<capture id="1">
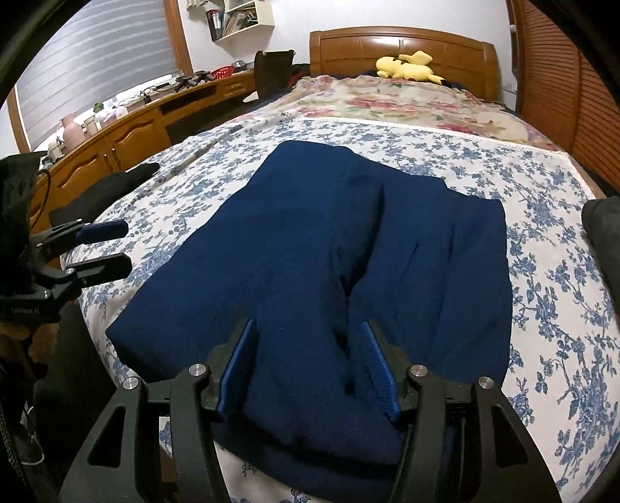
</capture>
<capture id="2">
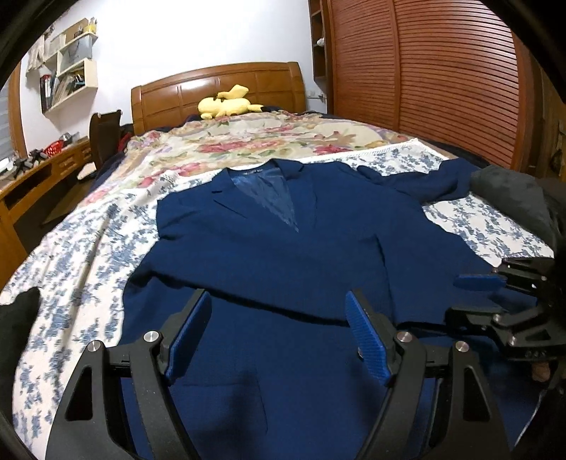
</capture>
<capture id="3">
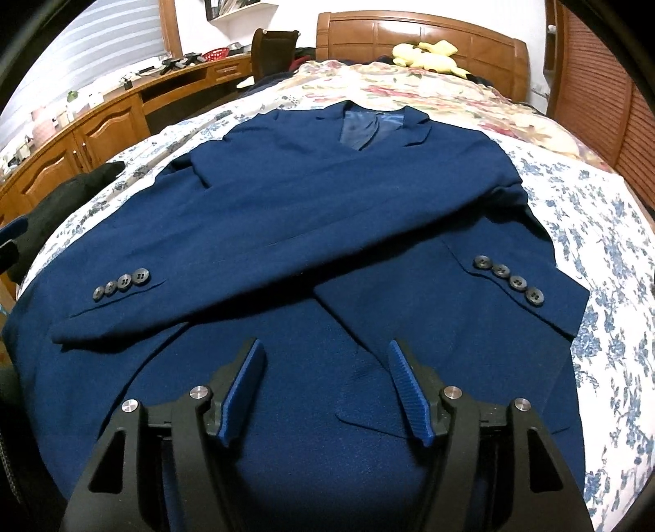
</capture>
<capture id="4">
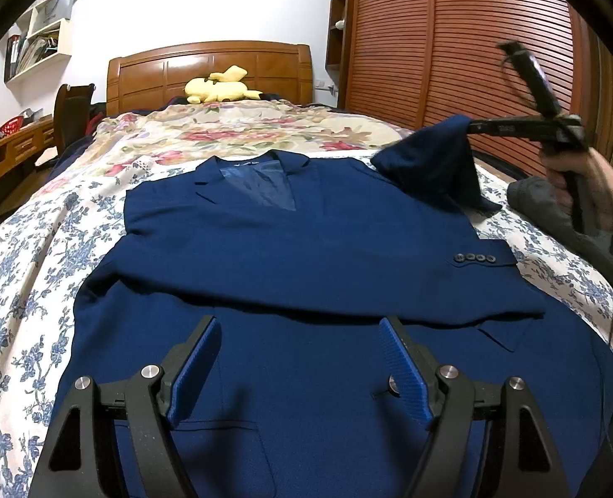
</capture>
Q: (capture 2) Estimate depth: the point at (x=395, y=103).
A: I'd estimate 32.1 in.
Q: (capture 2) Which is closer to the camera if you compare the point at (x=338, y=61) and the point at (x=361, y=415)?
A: The nearer one is the point at (x=361, y=415).
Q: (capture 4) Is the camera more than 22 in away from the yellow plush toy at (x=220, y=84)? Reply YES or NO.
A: YES.
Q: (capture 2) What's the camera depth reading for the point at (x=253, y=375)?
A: The depth is 5.5 in.
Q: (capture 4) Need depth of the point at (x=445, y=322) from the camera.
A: It's about 6.8 in away.
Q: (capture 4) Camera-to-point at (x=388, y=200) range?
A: 13.3 in from the camera.
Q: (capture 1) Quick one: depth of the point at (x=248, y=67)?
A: It's roughly 62.8 in from the lens.
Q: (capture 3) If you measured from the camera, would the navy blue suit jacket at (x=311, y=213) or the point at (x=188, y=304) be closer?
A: The point at (x=188, y=304) is nearer the lens.
